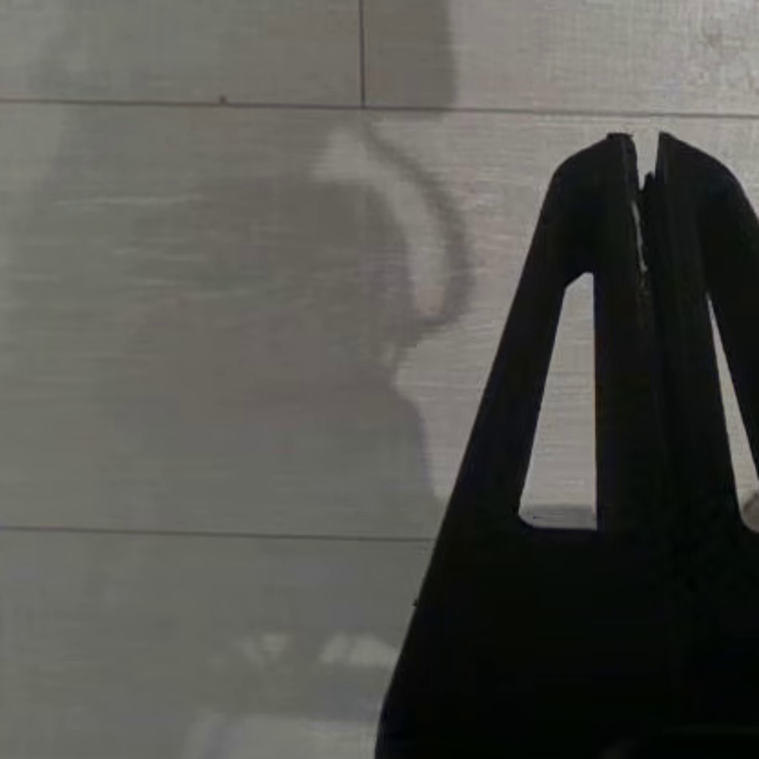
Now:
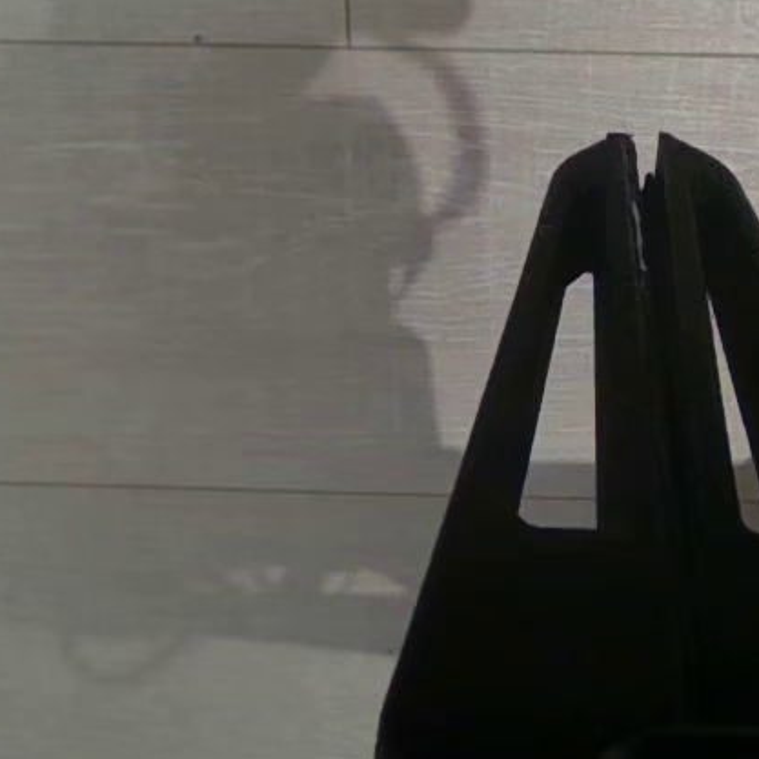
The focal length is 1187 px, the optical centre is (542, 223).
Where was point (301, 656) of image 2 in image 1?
[304, 706]
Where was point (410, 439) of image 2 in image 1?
[408, 485]
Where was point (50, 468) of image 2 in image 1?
[66, 514]
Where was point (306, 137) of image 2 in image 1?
[322, 191]
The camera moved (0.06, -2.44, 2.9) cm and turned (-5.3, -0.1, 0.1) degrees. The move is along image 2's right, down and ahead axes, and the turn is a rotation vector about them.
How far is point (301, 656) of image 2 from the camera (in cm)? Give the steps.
In image 1: (304, 706)
Lens distortion: small
Without the rotation = (304, 706) rotated by (5.3, 0.1, -0.1) degrees = (315, 583)
Parallax in y = 583 − 656 = -73 px
Pixels from centre = 583 − 223 = 360 px
Depth = (focal length × move down − pixels from centre × move ahead) ÷ parallax = (1187 × (-2.44) − 360 × 2.9) ÷ (-73) = (-2896.28 − 1044) ÷ (-73) = -3940.28 ÷ (-73) = 54.0 cm
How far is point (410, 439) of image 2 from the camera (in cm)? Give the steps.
In image 1: (408, 485)
Lens distortion: small
Without the rotation = (408, 485) rotated by (5.3, 0.1, -0.1) degrees = (413, 372)
Parallax in y = 372 − 439 = -67 px
Pixels from centre = 372 − 223 = 149 px
Depth = (focal length × move down − pixels from centre × move ahead) ÷ parallax = (1187 × (-2.44) − 149 × 2.9) ÷ (-67) = (-2896.28 − 432.1) ÷ (-67) = -3328.38 ÷ (-67) = 49.7 cm
